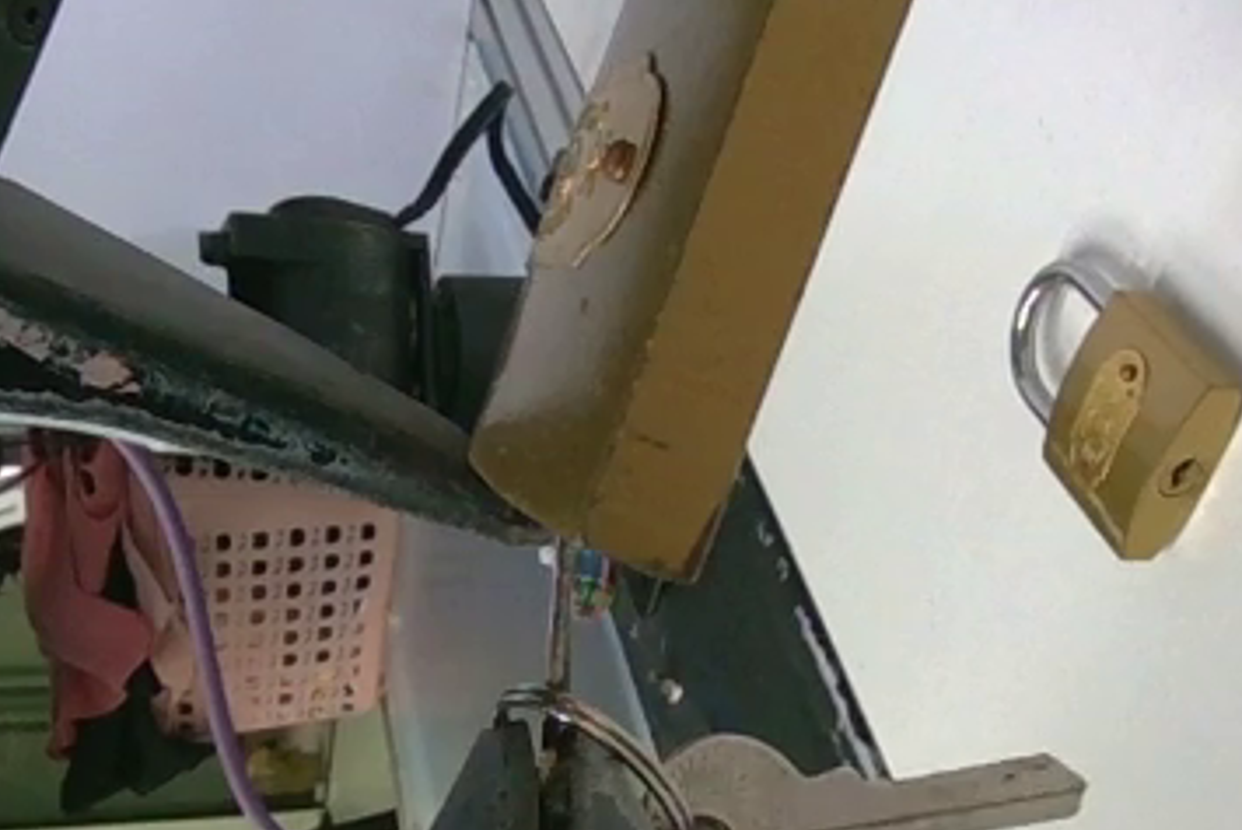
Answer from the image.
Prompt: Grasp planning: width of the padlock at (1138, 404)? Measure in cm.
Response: 3.5

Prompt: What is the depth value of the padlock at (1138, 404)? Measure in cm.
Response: 25.6

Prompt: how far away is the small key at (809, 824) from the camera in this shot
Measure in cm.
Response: 14.2

